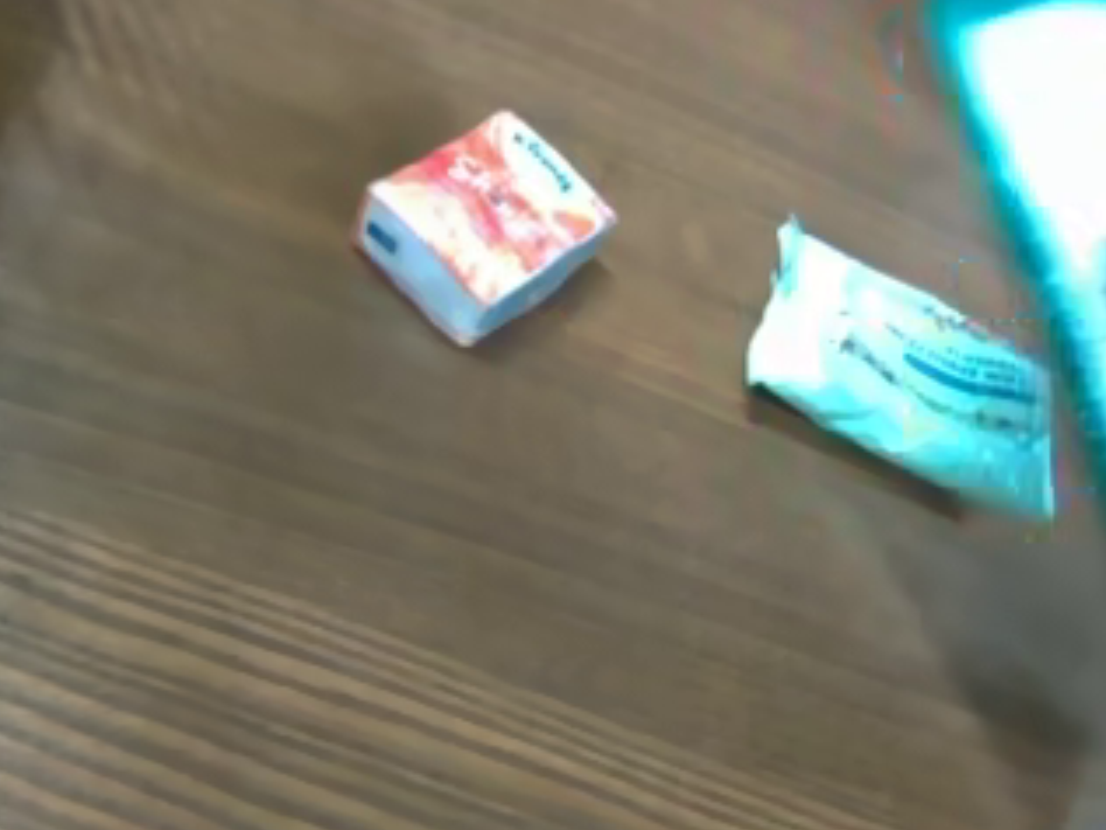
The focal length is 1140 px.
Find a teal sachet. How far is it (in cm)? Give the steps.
Location: (901, 362)
Endpoints: (767, 300), (1051, 458)
Size in the image = sqrt((1051 - 767)^2 + (458 - 300)^2) = 325 px
Physical size: about 12.0 cm
Depth = focal length * physical size / size in the image = 1140 * 12.0 / 325 = 42.1 cm
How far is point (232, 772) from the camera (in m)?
0.272
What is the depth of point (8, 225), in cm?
32.2
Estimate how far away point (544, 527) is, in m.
0.341
